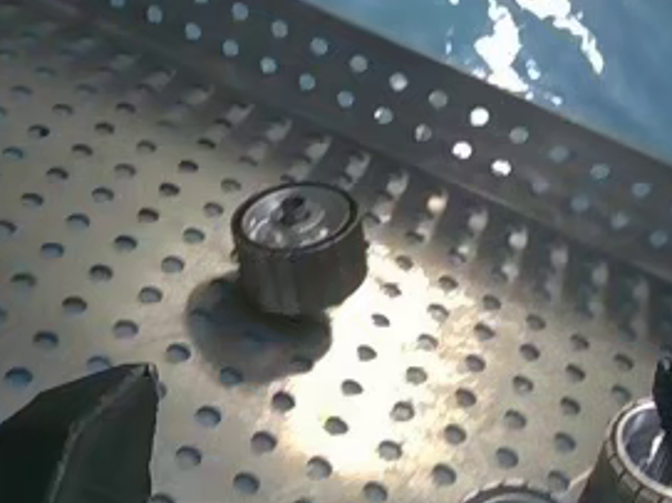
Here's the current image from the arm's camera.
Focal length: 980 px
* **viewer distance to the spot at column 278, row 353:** 0.258 m.
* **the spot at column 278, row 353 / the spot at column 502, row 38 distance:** 0.242 m.
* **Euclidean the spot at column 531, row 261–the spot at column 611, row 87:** 0.155 m.
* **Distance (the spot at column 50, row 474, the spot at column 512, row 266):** 0.256 m.
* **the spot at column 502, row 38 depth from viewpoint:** 0.446 m.
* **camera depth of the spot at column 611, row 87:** 0.444 m.
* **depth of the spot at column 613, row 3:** 0.523 m.
